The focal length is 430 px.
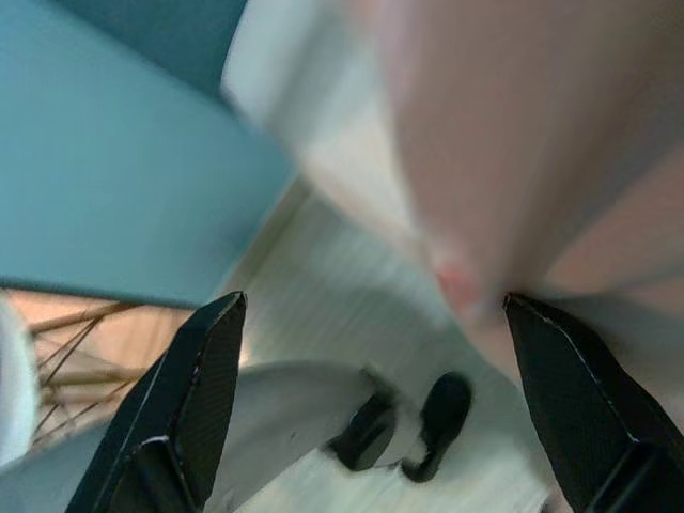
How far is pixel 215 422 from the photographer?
0.268 feet

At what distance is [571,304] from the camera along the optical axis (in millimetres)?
95

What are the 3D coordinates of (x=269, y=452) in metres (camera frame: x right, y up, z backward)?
(-0.047, -0.127, -0.270)

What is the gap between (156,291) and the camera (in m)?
0.86

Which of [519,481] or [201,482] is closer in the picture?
[201,482]

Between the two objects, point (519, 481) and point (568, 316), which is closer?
point (568, 316)

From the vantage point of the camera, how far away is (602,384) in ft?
0.24

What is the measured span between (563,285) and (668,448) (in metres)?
0.04

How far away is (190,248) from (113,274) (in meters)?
0.14

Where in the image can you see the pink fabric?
(503,160)

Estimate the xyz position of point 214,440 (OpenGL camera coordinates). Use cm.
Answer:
(-2.5, -3.6, -8.1)

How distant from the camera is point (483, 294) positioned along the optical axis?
105 mm

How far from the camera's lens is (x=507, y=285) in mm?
101

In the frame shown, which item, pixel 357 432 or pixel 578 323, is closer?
pixel 578 323

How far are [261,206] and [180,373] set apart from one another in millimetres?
830

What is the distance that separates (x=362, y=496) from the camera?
2.363 feet

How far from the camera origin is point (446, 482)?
0.65 metres

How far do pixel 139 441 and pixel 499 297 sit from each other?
0.08m
